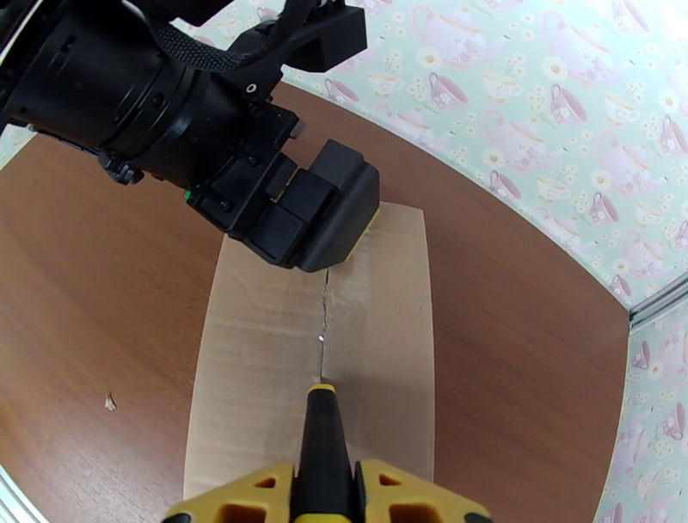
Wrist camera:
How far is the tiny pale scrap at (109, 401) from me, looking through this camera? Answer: Its depth is about 0.292 m.
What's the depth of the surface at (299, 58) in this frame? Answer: Somewhere near 0.169 m.
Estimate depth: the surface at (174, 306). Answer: I'd estimate 0.349 m.
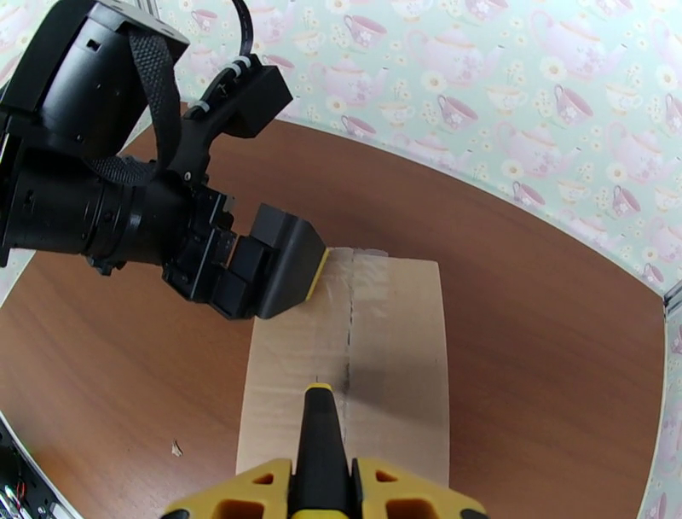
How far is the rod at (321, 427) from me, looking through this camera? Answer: Its depth is about 0.096 m.
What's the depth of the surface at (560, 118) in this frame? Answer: Somewhere near 0.385 m.
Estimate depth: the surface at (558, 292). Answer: I'd estimate 0.437 m.
